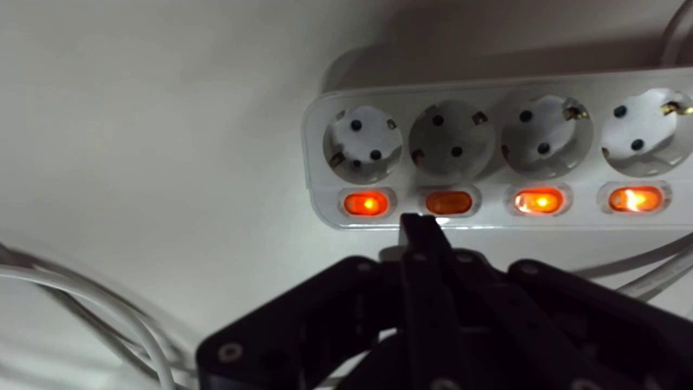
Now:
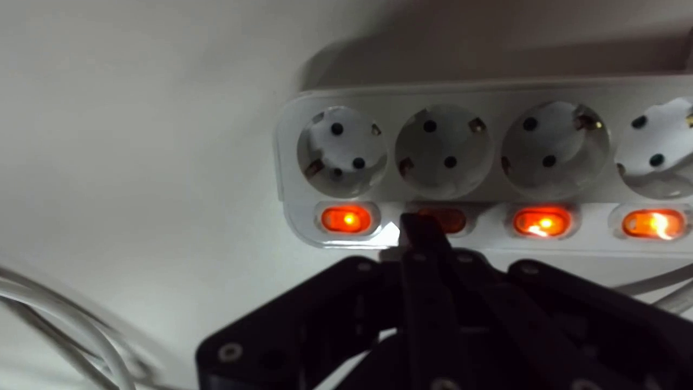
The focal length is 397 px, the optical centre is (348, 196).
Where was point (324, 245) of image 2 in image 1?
[345, 228]
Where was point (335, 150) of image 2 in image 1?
[355, 143]
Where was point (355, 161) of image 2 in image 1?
[372, 153]
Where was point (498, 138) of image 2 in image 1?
[498, 129]
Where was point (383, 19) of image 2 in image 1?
[394, 27]
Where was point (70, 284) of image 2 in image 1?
[110, 275]
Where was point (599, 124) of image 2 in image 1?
[584, 115]
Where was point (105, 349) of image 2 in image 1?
[144, 336]
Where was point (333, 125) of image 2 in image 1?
[353, 122]
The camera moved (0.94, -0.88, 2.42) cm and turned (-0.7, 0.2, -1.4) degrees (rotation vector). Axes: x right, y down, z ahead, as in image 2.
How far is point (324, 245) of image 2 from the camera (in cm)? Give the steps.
Match in image 1: (345, 228)
Lens distortion: small
With the camera's turn undone = (345, 228) rotated by (0.7, -0.2, 1.4) degrees = (343, 223)
Parallax in y = 223 - 245 = -22 px
Pixels from centre = 223 - 196 = 27 px
Depth = (focal length * move down - pixels from centre * move ahead) / parallax = (397 * (-0.88) - 27 * 2.42) / (-22) = (-349.36 - 65.34) / (-22) = -414.7 / (-22) = 18.8 cm
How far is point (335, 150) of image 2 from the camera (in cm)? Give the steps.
Match in image 1: (355, 143)
Lens distortion: small
With the camera's turn undone = (355, 143) rotated by (0.7, -0.2, 1.4) degrees = (355, 138)
Parallax in x = 355 - 335 = 20 px
Pixels from centre = 355 - 348 = 7 px
Depth = (focal length * move right - pixels from centre * move ahead) / parallax = (397 * 0.94 - 7 * 2.42) / 20 = (373.18 - 16.94) / 20 = 356.24 / 20 = 17.8 cm
